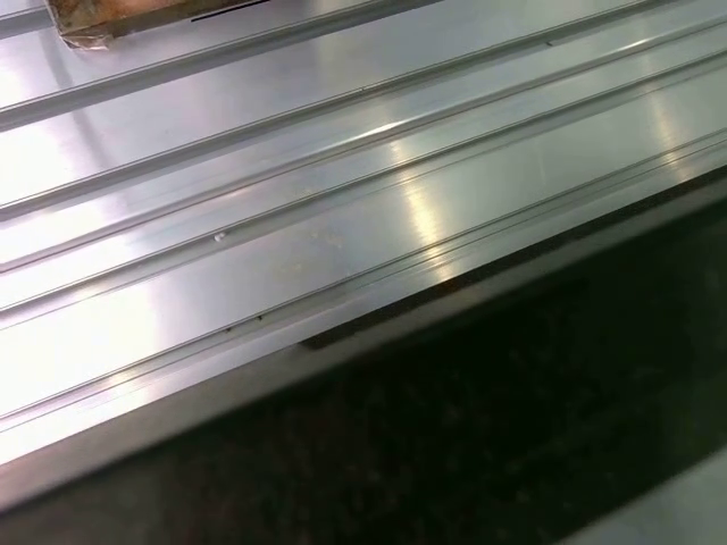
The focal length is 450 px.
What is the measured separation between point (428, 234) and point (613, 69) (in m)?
0.14

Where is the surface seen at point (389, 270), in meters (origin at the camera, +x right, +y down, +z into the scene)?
(0.012, -0.003, 0.207)

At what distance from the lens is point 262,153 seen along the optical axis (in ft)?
0.66

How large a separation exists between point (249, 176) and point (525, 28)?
159 mm

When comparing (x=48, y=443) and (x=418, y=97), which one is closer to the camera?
(x=48, y=443)

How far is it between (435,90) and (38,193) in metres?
0.18

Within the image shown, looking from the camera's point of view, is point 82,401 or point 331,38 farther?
point 331,38

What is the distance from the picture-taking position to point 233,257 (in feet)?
0.65

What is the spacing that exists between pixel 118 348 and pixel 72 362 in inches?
0.75

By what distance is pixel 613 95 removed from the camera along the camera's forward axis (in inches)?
9.17

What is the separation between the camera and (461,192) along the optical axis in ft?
0.71

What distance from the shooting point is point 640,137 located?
0.23m

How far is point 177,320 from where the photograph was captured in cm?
19.1

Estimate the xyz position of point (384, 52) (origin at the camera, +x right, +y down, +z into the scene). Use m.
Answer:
(0.010, -0.108, 0.214)

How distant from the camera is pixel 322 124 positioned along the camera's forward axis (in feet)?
0.68

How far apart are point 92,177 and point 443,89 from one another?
0.17 m

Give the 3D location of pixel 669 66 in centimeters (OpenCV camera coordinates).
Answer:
(16.4, -11.3, 23.8)

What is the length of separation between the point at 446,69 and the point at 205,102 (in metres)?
0.12

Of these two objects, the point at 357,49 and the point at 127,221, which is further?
the point at 357,49

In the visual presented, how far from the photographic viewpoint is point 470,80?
8.70 inches

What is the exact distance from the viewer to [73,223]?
0.19 metres
